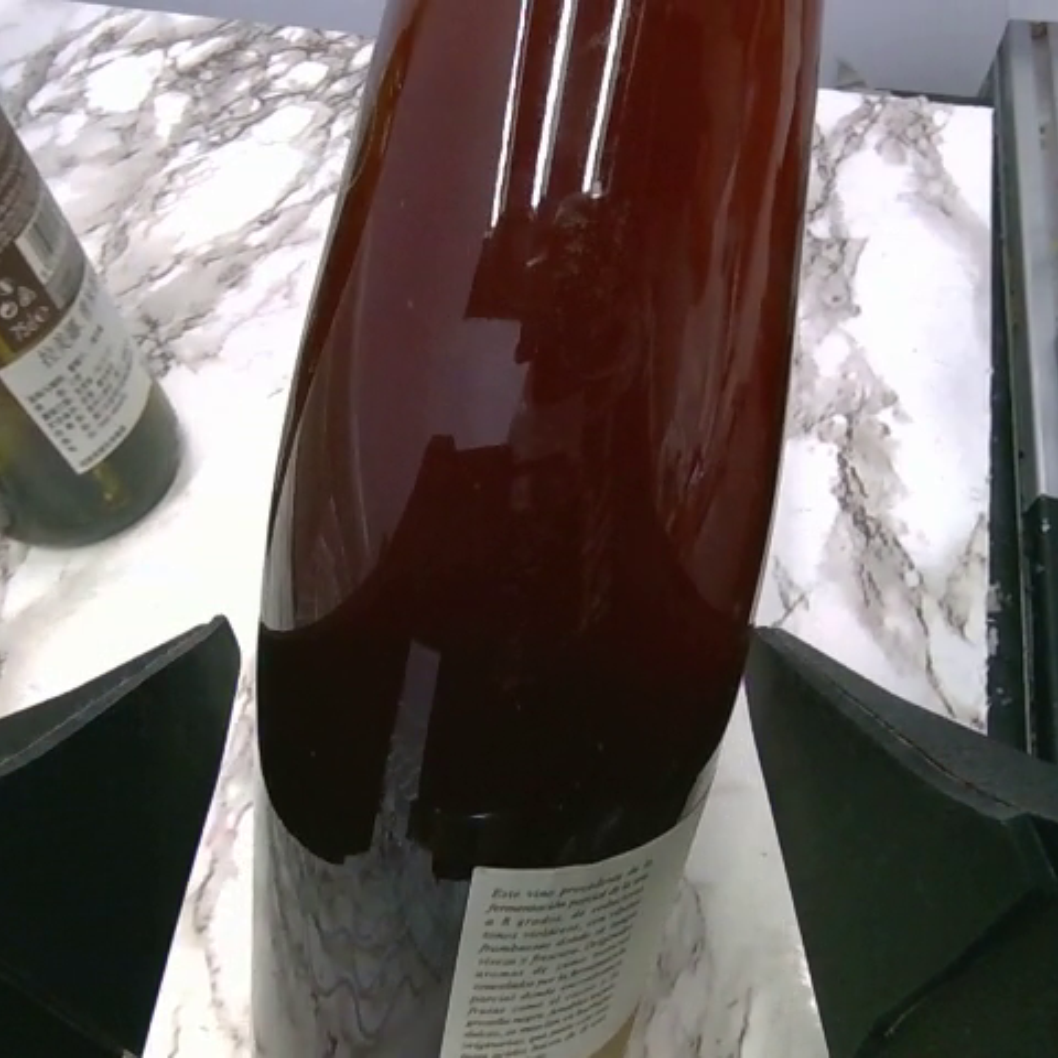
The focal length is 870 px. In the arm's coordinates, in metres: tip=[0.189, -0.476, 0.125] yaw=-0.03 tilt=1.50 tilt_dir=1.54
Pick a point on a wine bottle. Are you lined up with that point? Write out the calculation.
Wine bottle: pixel (523, 501)
Going straight down, the gripper lands at: (488, 649)
Error right in the image ≈ 0.008 m
Error up in the image ≈ -0.013 m, ignoring height (the point only appears above the landing spot because of the viewpoint)
Image right, in the arm's axes = (cos(yaw), sin(yaw)) = (cos(-0.03), sin(-0.03)) = (1.000, -0.030)
Image up, in the arm's axes = (-sin(yaw), cos(yaw)) = (0.030, 1.000)
Move = error right * image right + error up * image up = 0.008 * (1.000, -0.030) + (-0.013) * (0.030, 1.000) = (0.008, -0.013) m
Target = tip + move = (0.189, -0.476) + (0.008, -0.013) = (0.197, -0.489) m
Length of the move = sqrt(0.008^2 + (-0.013)^2) = 0.015 m
Lined up (within 0.02 m)? 0.015 < 0.02, so yes
